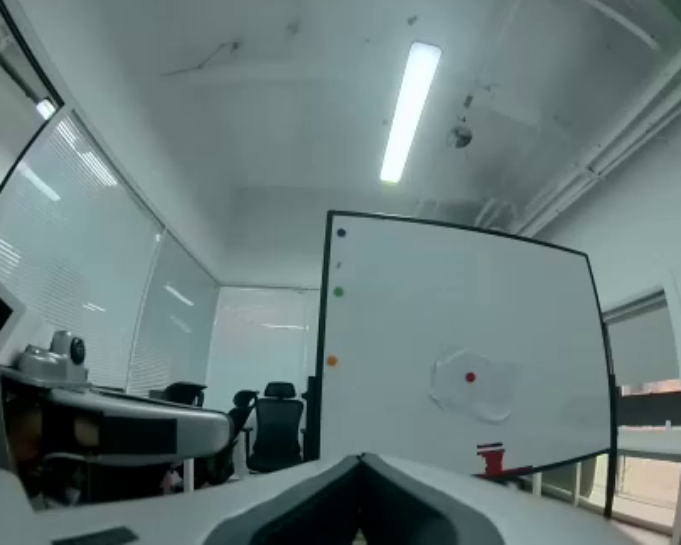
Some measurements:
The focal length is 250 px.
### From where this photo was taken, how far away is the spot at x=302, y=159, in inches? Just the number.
120.2

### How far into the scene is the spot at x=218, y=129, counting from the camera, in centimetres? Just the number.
264.4

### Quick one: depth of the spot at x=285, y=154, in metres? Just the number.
2.988

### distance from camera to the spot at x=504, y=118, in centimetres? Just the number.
213.2

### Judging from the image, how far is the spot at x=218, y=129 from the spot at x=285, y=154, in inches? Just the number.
31.6

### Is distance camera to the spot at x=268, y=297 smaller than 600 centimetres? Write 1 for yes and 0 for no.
1

